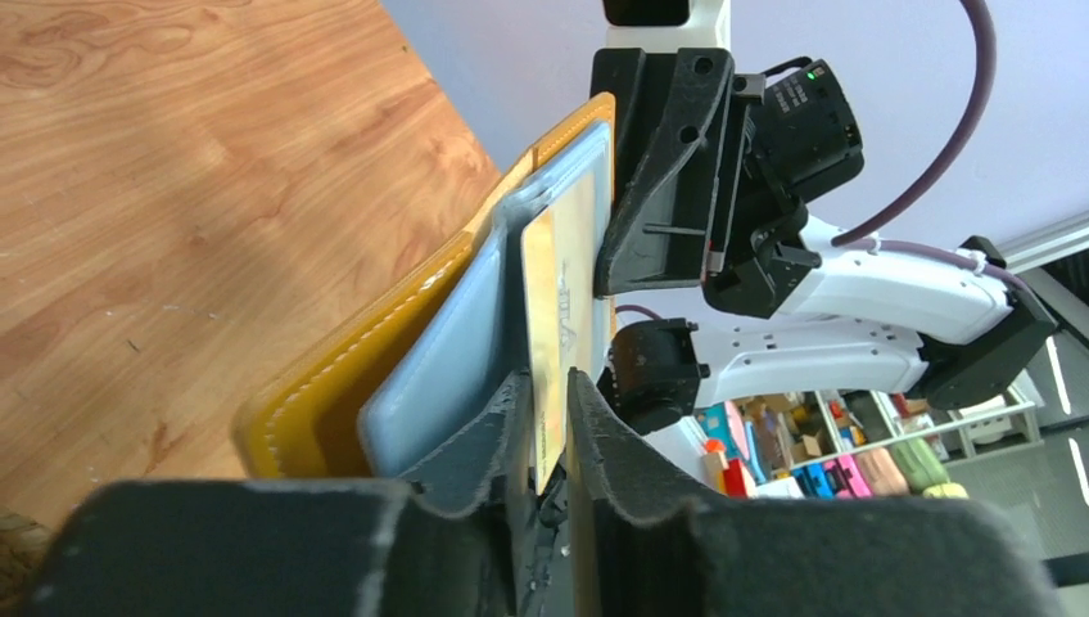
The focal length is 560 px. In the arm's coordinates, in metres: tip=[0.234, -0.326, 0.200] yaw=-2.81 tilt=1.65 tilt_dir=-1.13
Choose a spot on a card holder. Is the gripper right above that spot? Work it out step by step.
Card holder: at (470, 347)
Where the gripper would land: (182, 555)
Gap right in the picture ~ -0.035 m, after correcting for the viewing angle (in raw pixels, the point is right of the landing spot)
Gap up in the picture ~ -0.019 m, after correcting for the viewing angle (in raw pixels, the point is above the landing spot)
Picture right, in the arm's axes = (cos(yaw), sin(yaw)) = (cos(-2.81), sin(-2.81)) = (-0.946, -0.326)
Picture up, in the arm's axes = (-sin(yaw), cos(yaw)) = (0.326, -0.946)
Move = gap right * picture right + gap up * picture up = -0.035 * (-0.946, -0.326) + (-0.019) * (0.326, -0.946) = (0.027, 0.029) m
Goal = tip + move = (0.234, -0.326) + (0.027, 0.029) = (0.261, -0.297) m
Distance to move = sqrt(0.027**2 + 0.029**2) = 0.040 m
Lined up (within 0.02 m)? 0.040 >= 0.02, so no
